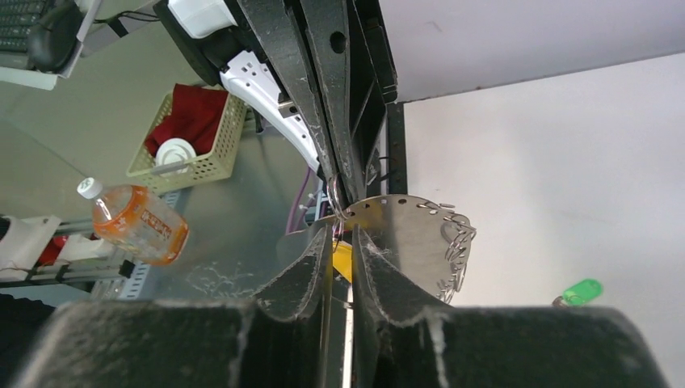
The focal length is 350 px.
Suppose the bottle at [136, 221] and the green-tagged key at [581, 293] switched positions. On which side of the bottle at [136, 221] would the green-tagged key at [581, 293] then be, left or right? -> Left
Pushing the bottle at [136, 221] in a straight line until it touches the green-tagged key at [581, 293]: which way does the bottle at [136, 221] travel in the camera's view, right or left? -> Right
